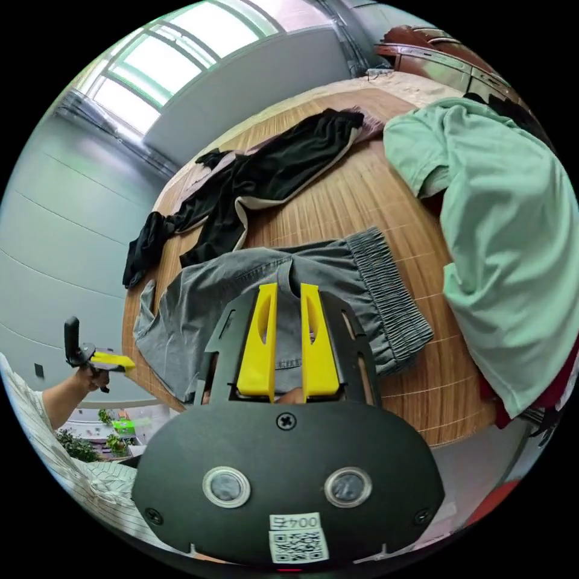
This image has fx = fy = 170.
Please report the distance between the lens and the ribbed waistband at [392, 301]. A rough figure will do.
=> 25 centimetres
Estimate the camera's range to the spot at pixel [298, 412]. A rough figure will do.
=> 5 centimetres
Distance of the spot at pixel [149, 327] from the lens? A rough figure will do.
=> 59 centimetres
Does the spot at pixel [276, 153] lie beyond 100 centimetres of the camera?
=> no
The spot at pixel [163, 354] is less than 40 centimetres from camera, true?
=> no
